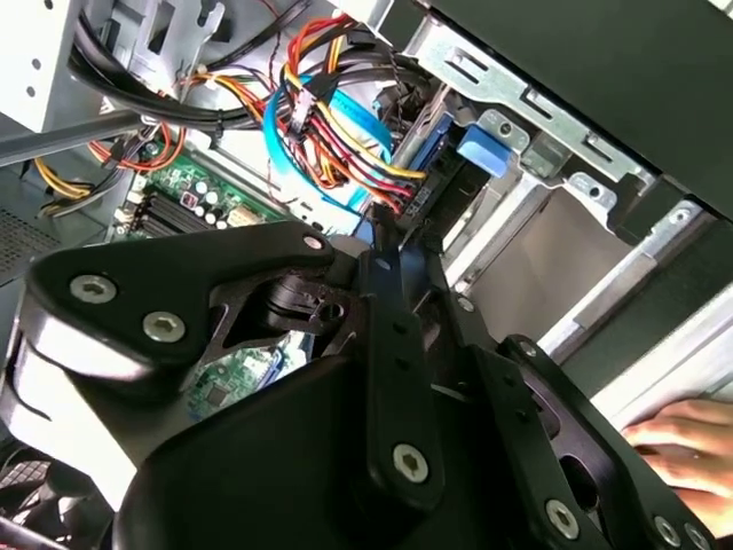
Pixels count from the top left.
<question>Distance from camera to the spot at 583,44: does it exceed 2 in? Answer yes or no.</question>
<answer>Yes.</answer>
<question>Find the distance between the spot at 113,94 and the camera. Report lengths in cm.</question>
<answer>Roughly 21.2 cm.</answer>
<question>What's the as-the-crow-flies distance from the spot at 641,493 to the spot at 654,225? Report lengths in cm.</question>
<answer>Roughly 8.6 cm.</answer>
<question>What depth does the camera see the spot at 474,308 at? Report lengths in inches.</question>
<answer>Roughly 5.0 in.</answer>
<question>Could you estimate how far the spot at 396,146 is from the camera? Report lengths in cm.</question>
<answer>Roughly 24.4 cm.</answer>
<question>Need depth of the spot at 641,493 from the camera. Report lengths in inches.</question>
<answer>Roughly 3.3 in.</answer>
